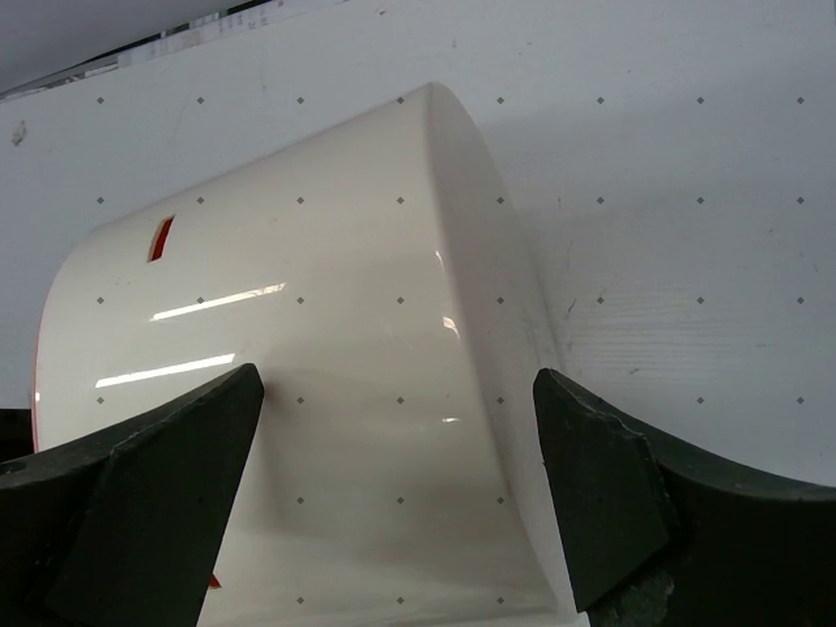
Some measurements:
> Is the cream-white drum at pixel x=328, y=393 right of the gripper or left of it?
I'm going with left.
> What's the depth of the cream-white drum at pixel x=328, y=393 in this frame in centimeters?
About 14.2 centimeters.
